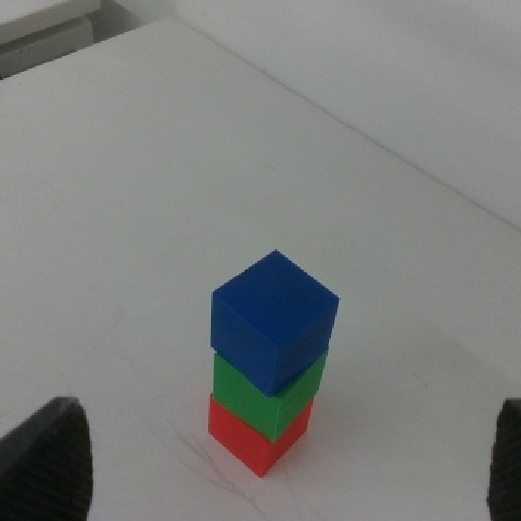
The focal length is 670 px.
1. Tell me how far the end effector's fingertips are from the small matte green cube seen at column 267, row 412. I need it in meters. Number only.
0.269
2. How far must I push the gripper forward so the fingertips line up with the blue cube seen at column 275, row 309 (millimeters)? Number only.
217
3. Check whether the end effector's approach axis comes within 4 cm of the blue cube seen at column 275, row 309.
No
